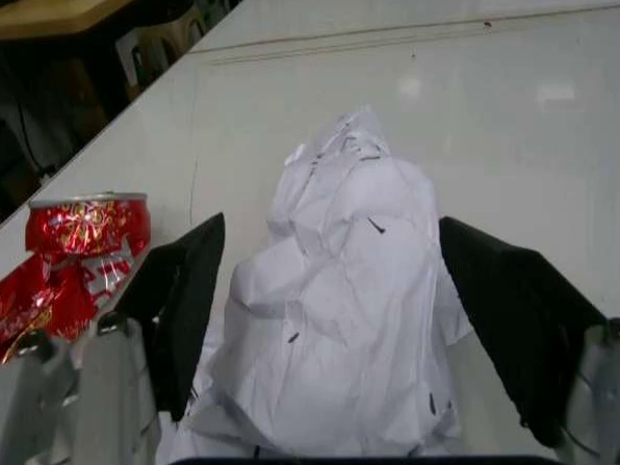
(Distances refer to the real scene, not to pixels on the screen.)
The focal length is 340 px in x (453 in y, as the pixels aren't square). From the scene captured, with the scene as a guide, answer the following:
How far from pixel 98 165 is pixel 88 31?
0.69 metres

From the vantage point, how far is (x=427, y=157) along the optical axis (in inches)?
7.76

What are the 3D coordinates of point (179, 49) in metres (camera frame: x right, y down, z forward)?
(-0.693, -0.730, 1.758)

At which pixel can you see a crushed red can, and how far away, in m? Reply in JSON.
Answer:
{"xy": [73, 244], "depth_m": 0.148}

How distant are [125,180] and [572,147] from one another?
0.28 m

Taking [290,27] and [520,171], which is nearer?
[520,171]

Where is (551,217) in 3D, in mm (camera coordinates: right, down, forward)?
(112, -5, 158)

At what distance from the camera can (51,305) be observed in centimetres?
15.0

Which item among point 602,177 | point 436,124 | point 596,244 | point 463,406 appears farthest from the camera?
point 436,124

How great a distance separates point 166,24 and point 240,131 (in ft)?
5.79

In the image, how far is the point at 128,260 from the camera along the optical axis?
0.17m

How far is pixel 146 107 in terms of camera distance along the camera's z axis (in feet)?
0.99

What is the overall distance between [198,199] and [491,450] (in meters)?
0.17

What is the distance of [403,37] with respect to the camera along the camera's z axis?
30.3 centimetres

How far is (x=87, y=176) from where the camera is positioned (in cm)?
24.5

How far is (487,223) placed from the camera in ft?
0.53

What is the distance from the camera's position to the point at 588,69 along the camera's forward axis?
0.747 feet

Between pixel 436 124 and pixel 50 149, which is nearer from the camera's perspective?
pixel 436 124

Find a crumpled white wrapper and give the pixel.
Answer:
(346, 324)
